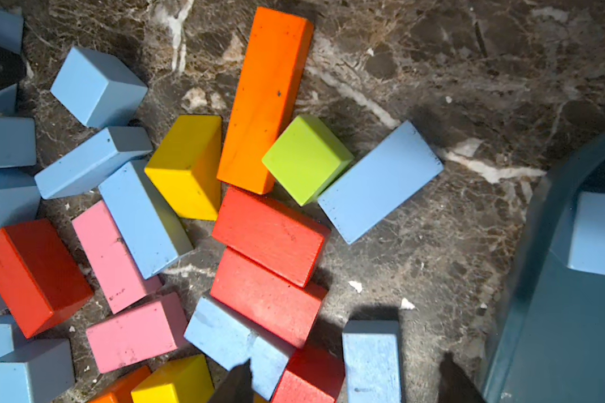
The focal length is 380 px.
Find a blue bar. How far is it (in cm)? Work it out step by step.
Pixel: (374, 386)
Endpoints: (347, 390), (402, 388)
Apparent size = √((402 − 347)² + (390 − 388)²) = 55 px
Physical size ≈ 2.9 cm
Distance from the camera = focal length × physical size ÷ apparent size = 380 × 2.9 ÷ 55 = 20.0 cm
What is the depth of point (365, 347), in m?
0.195
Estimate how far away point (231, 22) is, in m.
0.217
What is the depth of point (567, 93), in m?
0.179
